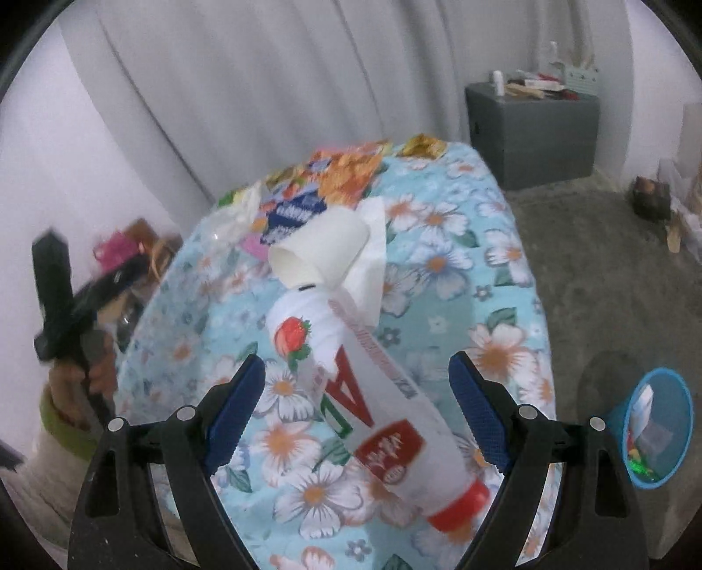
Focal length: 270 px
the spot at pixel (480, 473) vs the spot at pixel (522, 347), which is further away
The spot at pixel (522, 347) is more distant.
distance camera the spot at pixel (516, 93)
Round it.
Maybe 69 cm.
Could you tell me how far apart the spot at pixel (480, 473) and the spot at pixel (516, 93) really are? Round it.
It comes to 113 cm.
